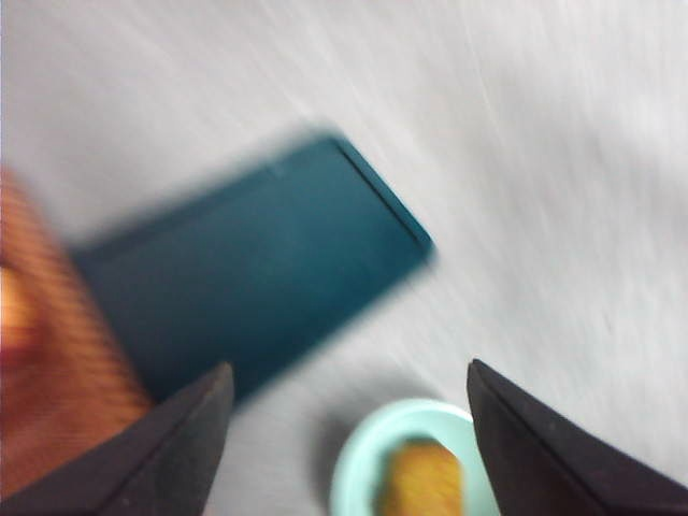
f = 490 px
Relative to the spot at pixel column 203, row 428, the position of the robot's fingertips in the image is higher.
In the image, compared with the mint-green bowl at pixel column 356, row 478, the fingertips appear higher.
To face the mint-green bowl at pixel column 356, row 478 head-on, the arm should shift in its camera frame down.
